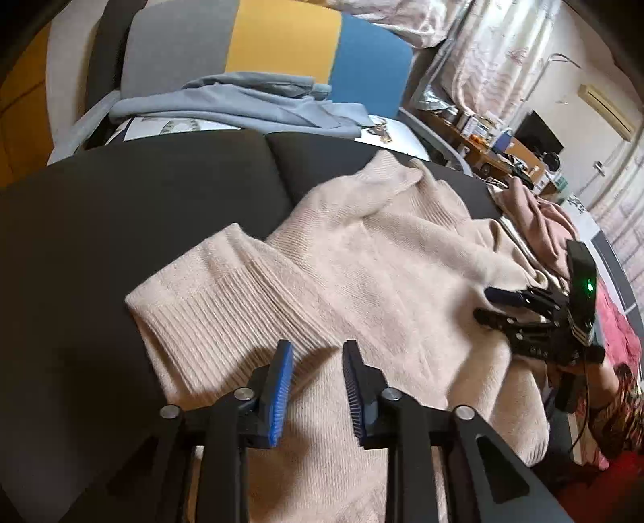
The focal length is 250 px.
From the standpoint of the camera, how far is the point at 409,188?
326mm

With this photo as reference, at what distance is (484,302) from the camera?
254mm

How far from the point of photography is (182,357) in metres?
0.122

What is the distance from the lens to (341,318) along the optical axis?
15.8cm

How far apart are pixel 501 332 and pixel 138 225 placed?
0.395 meters

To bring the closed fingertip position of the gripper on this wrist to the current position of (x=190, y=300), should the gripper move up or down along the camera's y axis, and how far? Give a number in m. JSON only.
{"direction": "up", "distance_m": 0.022}

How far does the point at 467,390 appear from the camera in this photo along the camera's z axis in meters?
0.168

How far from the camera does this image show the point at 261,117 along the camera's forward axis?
0.550 meters

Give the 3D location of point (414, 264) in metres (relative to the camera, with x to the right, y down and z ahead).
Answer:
(0.100, -0.016, 0.241)

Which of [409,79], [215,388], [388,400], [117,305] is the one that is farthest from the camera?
[409,79]

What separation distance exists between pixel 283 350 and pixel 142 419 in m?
0.120

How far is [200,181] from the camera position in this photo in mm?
253

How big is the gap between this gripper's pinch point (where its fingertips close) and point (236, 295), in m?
0.058

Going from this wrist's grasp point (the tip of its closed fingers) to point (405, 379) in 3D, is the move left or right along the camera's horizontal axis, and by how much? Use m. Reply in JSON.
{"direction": "right", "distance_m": 0.060}

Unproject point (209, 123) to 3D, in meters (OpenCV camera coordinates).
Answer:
(-0.276, -0.404, 0.498)

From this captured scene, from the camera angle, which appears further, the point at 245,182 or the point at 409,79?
the point at 409,79

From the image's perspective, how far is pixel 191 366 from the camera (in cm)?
12.1

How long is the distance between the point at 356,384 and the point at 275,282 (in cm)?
8.9

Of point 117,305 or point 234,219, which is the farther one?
point 234,219

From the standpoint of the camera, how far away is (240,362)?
0.425 ft

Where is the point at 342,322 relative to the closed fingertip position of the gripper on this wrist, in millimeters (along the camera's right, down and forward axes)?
(17, -8, 26)

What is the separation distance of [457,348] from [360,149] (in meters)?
0.379

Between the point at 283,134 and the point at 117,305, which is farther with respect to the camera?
the point at 283,134

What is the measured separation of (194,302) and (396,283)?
17.0 centimetres

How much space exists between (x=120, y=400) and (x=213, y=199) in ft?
0.705

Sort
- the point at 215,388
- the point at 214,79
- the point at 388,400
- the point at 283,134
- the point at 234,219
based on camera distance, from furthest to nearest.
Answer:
1. the point at 214,79
2. the point at 283,134
3. the point at 234,219
4. the point at 215,388
5. the point at 388,400

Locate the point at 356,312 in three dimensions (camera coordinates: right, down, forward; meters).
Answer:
(0.030, 0.024, 0.184)
